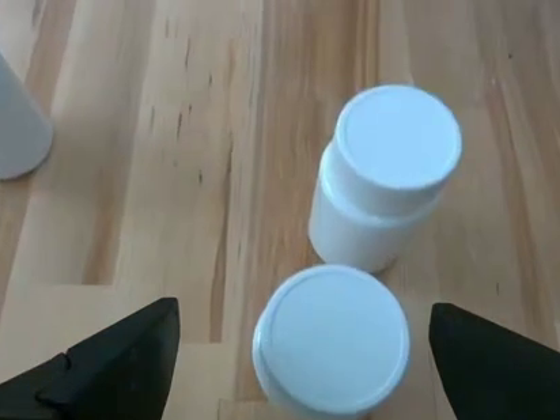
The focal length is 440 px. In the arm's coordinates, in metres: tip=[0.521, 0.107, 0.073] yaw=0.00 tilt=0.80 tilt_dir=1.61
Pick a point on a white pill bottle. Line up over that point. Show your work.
White pill bottle: pixel (330, 339)
Spot straight below the gripper: (312, 325)
Error right in the image: about 0.004 m
Error up in the image: about -0.005 m
Image right, in the arm's axes = (cos(yaw), sin(yaw)) = (cos(0.00), sin(0.00)) = (1.000, 0.000)
Image up, in the arm's axes = (-sin(yaw), cos(yaw)) = (0.000, 1.000)
Move = error right * image right + error up * image up = 0.004 * (1.000, 0.000) + (-0.005) * (0.000, 1.000) = (0.004, -0.005) m
Goal = tip + move = (0.521, 0.107) + (0.004, -0.005) = (0.525, 0.102) m
Distance to move = sqrt(0.004^2 + (-0.005)^2) = 0.006 m
Lined up before the move (within 0.02 m)? 0.006 < 0.02, so yes
